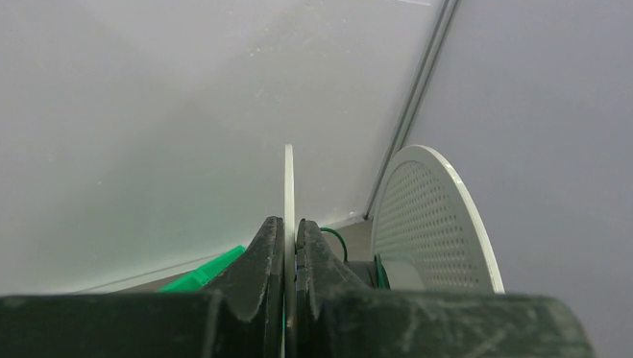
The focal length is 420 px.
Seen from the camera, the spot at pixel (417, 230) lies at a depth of 19.0 centimeters.
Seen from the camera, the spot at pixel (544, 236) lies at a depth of 83.5 centimeters.
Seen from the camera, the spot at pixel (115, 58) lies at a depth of 59.1 centimeters.
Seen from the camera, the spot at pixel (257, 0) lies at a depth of 66.9 centimeters.
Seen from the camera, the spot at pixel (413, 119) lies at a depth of 105.1 centimeters.
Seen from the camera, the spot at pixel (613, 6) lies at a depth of 69.4 centimeters.
